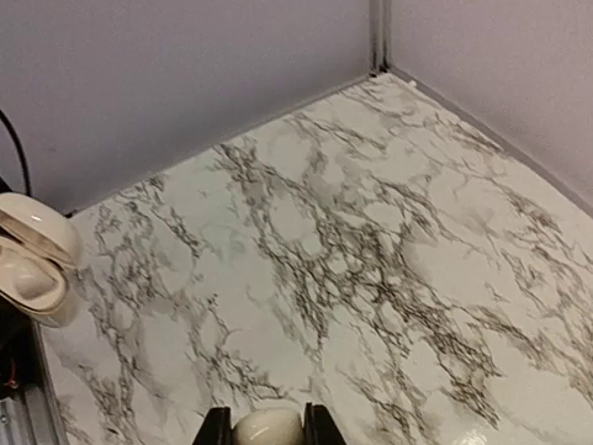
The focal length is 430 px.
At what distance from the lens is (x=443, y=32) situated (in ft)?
2.086

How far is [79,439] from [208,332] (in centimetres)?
19.0

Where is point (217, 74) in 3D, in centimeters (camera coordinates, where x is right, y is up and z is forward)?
(-12.4, 23.6, 64.4)

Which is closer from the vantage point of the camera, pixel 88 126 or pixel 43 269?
pixel 43 269

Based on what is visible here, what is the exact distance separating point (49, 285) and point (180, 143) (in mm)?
567

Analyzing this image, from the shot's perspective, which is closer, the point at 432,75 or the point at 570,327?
the point at 570,327

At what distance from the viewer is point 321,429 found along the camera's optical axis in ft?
0.267

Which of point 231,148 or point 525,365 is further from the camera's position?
point 231,148

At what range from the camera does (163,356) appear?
434mm

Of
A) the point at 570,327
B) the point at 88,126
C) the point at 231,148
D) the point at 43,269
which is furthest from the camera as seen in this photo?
the point at 231,148

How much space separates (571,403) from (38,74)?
75.3cm

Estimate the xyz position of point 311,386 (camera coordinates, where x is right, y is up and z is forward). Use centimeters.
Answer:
(1.6, -16.3, 40.4)

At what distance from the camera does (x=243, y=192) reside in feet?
1.918

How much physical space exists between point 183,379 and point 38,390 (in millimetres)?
183

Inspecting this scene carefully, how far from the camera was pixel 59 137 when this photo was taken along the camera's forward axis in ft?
1.798

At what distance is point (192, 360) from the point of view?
1.408 ft

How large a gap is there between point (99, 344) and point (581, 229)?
632mm

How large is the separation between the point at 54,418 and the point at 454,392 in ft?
1.400

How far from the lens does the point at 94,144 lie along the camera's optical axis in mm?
591

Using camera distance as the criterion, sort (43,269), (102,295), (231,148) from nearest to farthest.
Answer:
(43,269) → (102,295) → (231,148)

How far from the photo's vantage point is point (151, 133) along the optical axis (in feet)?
2.099

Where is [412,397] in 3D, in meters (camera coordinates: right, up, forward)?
(0.116, -0.172, 0.387)

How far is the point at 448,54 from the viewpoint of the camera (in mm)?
652
